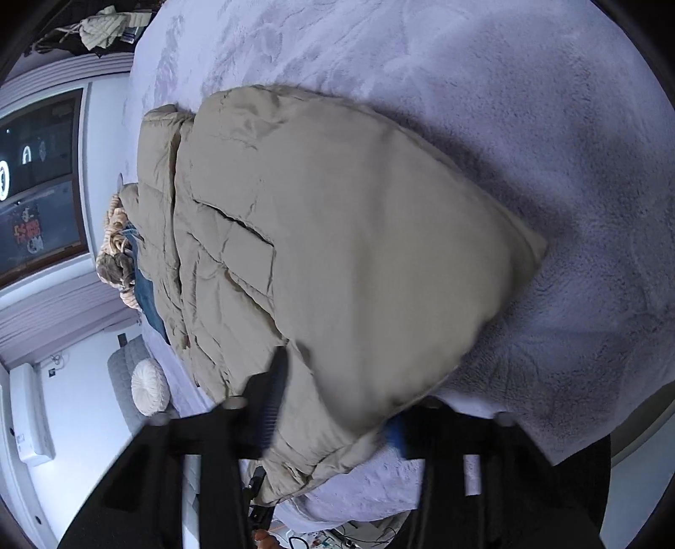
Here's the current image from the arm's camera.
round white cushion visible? Yes
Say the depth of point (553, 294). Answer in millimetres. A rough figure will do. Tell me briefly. 61 mm from the camera.
